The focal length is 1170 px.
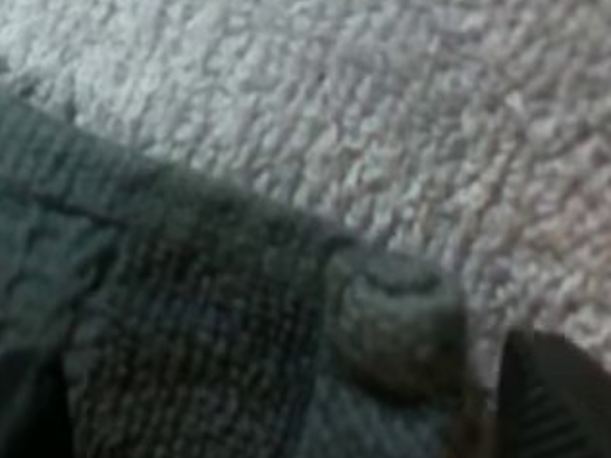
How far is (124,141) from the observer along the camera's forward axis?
12.4 centimetres

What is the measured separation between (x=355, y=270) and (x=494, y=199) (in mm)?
16

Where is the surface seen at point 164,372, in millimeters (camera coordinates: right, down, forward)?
(-15, 15, 122)

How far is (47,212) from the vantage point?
12.6 centimetres

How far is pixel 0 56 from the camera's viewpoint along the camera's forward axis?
0.124 m

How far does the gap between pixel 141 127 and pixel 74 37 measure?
1.2 centimetres

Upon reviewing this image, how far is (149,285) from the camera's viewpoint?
12.2 centimetres

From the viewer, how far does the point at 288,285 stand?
12.3cm

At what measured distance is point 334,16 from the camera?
0.382ft

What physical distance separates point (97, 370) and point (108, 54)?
0.109 ft

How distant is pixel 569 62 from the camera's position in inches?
4.46

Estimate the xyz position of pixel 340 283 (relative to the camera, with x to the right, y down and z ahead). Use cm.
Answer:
(0.4, 0.6, 12.1)

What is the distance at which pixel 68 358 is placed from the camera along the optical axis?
12.2 cm

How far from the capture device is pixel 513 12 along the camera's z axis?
0.113 meters

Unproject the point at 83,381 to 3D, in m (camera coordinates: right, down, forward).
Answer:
(-0.023, 0.016, 0.122)

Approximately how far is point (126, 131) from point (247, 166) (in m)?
0.014

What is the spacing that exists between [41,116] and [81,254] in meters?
0.016
